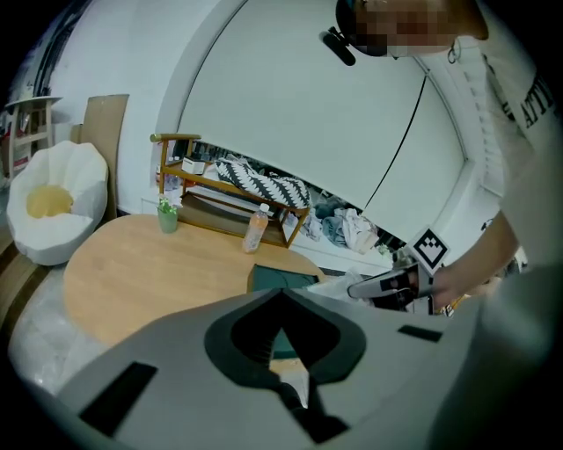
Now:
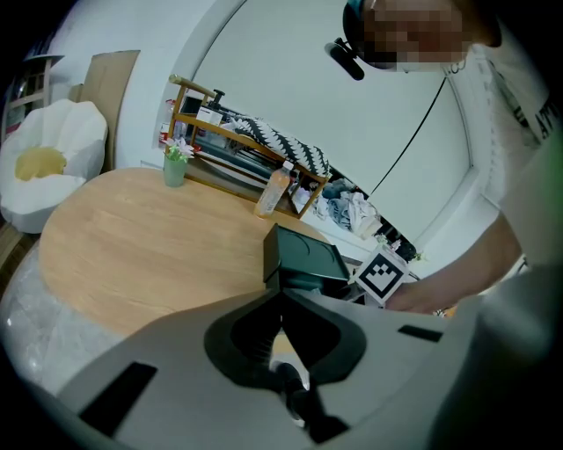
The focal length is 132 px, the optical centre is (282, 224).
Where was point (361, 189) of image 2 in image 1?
[354, 205]
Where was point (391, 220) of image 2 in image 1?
[390, 229]
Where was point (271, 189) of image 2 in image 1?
[252, 230]
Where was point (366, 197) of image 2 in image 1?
[359, 212]
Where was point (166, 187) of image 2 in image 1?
[162, 233]
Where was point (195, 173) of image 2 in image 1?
[188, 214]
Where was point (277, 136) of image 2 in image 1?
[253, 180]
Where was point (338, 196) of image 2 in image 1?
[332, 214]
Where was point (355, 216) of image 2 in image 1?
[350, 233]
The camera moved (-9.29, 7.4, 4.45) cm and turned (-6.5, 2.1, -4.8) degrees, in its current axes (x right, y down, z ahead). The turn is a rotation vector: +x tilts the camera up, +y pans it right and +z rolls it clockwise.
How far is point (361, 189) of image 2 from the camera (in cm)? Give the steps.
Match in image 1: (354, 205)
Lens distortion: too large to triangulate
Estimated depth ~ 115.3 cm
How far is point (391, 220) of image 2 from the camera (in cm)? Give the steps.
Match in image 1: (390, 229)
Lens distortion: too large to triangulate
Estimated depth ~ 145.8 cm
